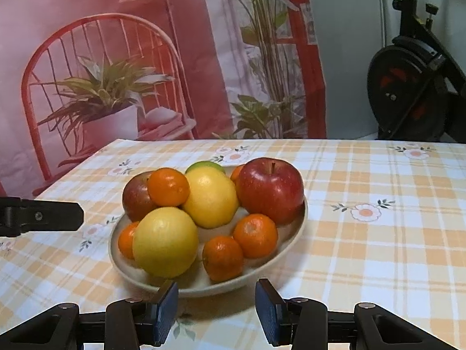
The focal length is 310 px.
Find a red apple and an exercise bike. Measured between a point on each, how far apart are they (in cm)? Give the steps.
Red apple: at (269, 185), depth ~ 25.8 cm
Exercise bike: at (413, 104), depth ~ 101.1 cm
Difference across the image ~ 88.0 cm
Depth difference = 101.1 - 25.8 = 75.3 cm
Distance = sqrt(difference across the image**2 + depth difference**2) = sqrt(88.0**2 + 75.3**2) = 115.8 cm
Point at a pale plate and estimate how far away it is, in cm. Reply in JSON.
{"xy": [189, 280], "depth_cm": 25.9}
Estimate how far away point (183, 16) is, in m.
0.657
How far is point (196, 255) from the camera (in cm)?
28.1
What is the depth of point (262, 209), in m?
0.263
